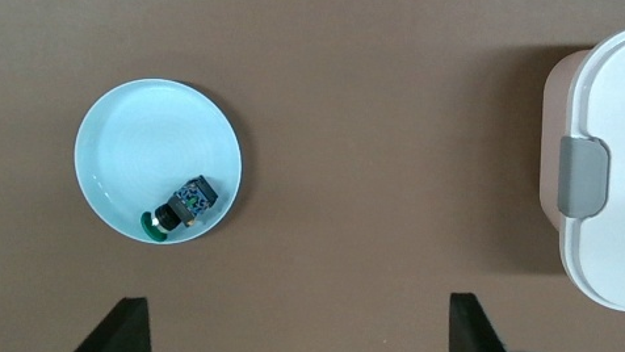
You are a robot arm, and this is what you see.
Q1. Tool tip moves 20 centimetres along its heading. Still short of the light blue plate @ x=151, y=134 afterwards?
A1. yes

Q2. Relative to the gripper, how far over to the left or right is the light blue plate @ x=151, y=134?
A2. left 0.194 metres

